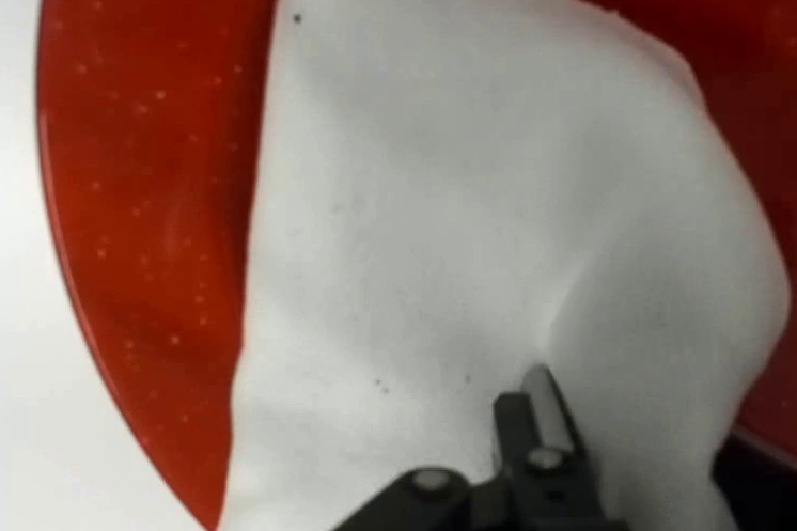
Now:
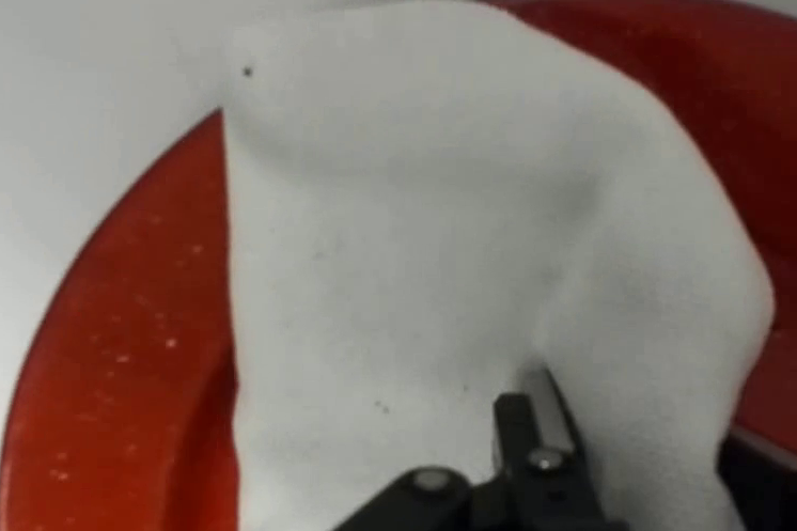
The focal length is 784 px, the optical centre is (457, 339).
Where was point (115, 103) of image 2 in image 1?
out of view
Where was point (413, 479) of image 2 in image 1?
on the gripper
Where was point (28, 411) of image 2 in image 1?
out of view
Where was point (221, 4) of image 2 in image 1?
out of view
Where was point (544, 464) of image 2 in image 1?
on the gripper
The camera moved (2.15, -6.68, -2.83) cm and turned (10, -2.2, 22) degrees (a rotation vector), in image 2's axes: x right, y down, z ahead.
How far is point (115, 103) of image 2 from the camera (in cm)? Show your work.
In image 1: out of view, so can't triangulate
Depth by eye ≈ 18.5 cm
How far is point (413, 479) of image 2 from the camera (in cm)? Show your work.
In image 1: it moves with the camera, so can't triangulate
Depth by eye ≈ 12.1 cm
